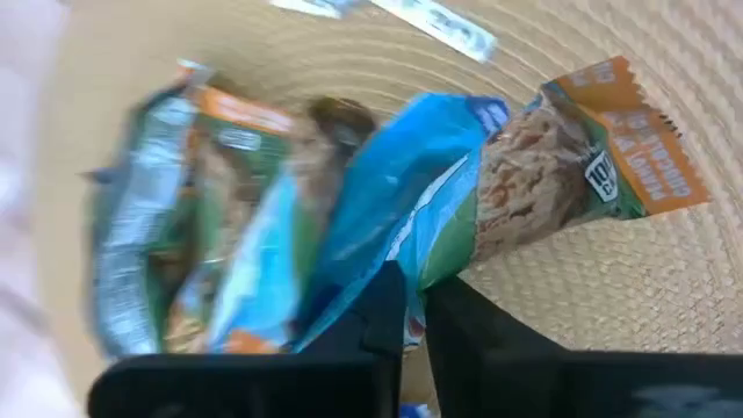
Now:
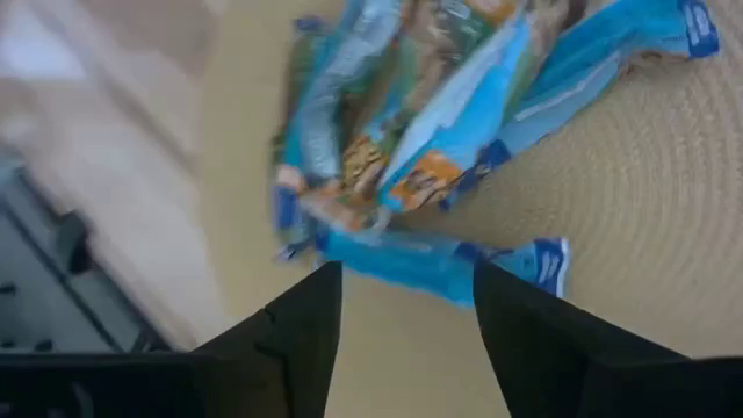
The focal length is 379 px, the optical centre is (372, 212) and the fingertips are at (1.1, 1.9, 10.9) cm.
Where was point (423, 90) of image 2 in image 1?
[232, 240]
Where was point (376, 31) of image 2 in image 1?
[157, 184]
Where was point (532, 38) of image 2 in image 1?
[298, 195]
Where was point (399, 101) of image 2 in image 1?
[206, 261]
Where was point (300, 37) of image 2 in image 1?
[99, 190]
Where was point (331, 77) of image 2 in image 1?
[119, 250]
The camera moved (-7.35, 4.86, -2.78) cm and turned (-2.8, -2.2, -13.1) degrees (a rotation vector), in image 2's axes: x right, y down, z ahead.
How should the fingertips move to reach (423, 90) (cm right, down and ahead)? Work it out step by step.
In image 1: (232, 240)
Lens distortion: small
Corrected for the turn = (232, 240) rotated by (2.8, 2.2, 13.1) degrees = (248, 191)
Disparity in x = 248 − 423 = -175 px
Pixels from centre = 248 − 372 = -124 px
Depth = (focal length × move right − pixels from centre × move ahead) ÷ disparity = (379 × (-7.35) − (-124) × (-2.78)) ÷ (-175) = (-2785.65 − 344.72) ÷ (-175) = -3130.37 ÷ (-175) = 17.9 cm
Right of the camera = (x − centre x) × depth ÷ focal length = (423 − 372) × 17.9 ÷ 379 = 2.4 cm
Down from the camera = (y − centre y) × depth ÷ focal length = (90 − 212) × 17.9 ÷ 379 = -5.8 cm
From the fingertips = (right, down, depth) − fingertips = (2.4, -5.8, 17.9) − (1.1, 1.9, 10.9) = (1.3, -7.7, 7.0) cm
If I closed now, would that point be between the fingertips? no
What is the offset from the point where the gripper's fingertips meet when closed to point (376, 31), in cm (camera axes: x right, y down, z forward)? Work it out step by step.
In image 1: (157, 184)
Lens distortion: small
Corrected for the turn = (157, 184) rotated by (2.8, 2.2, 13.1) degrees = (188, 120)
Disparity in x = 188 − 376 = -188 px
Pixels from centre = 188 − 372 = -184 px
Depth = (focal length × move right − pixels from centre × move ahead) ÷ disparity = (379 × (-7.35) − (-184) × (-2.78)) ÷ (-188) = (-2785.65 − 511.52) ÷ (-188) = -3297.17 ÷ (-188) = 17.5 cm
Right of the camera = (x − centre x) × depth ÷ focal length = (376 − 372) × 17.5 ÷ 379 = 0.2 cm
Down from the camera = (y − centre y) × depth ÷ focal length = (31 − 212) × 17.5 ÷ 379 = -8.4 cm
From the fingertips = (right, down, depth) − fingertips = (0.2, -8.4, 17.5) − (1.1, 1.9, 10.9) = (-0.9, -10.3, 6.6) cm
If I closed now, would that point be between the fingertips? no
